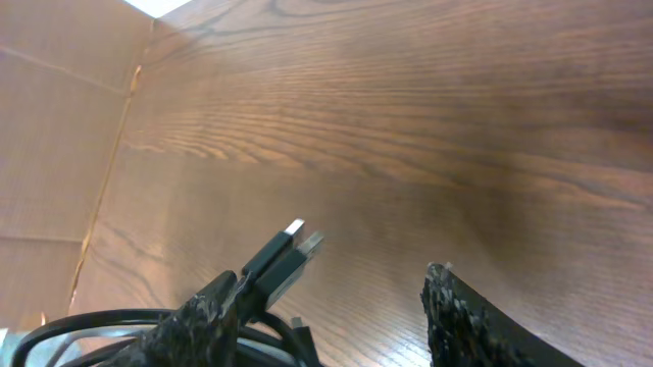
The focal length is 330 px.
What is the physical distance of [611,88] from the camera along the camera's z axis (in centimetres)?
22.0

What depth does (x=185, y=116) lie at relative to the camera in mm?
625

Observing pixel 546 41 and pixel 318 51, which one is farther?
pixel 318 51

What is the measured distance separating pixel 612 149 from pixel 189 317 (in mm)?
264

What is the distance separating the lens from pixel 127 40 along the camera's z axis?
0.829 meters

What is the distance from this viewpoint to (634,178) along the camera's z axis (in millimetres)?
203

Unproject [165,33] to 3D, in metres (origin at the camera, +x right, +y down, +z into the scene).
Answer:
(-0.383, -0.361, 0.797)

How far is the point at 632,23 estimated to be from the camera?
0.723ft

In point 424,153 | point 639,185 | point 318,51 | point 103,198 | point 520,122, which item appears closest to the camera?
point 639,185

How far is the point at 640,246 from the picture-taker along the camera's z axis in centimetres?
19.5

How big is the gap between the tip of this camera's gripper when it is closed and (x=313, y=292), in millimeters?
259

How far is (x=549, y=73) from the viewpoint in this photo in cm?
24.5

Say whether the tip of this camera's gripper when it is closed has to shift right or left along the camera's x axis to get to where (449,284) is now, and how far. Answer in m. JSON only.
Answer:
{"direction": "right", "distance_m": 0.031}

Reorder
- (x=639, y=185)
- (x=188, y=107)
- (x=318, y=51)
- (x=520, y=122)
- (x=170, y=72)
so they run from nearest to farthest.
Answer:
(x=639, y=185) → (x=520, y=122) → (x=318, y=51) → (x=188, y=107) → (x=170, y=72)

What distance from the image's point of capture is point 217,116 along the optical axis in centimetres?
54.6

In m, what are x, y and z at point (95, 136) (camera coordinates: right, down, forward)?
(-0.559, -0.112, 0.805)

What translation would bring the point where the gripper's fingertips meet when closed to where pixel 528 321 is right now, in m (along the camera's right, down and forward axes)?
(0.138, 0.059, 0.126)

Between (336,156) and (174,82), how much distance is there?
0.500 m

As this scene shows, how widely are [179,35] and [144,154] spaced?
0.911ft

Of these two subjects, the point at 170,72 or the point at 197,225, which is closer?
the point at 197,225

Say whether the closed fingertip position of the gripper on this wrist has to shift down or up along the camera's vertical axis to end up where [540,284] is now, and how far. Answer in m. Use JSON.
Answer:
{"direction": "down", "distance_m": 0.035}

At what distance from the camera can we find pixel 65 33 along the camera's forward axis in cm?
74.1

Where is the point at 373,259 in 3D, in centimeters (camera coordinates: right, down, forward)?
(4.6, 7.2, 30.5)

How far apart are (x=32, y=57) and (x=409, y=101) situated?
829mm

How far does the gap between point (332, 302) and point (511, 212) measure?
18.1 cm

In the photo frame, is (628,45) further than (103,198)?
No

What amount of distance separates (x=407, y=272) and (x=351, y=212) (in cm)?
8.2
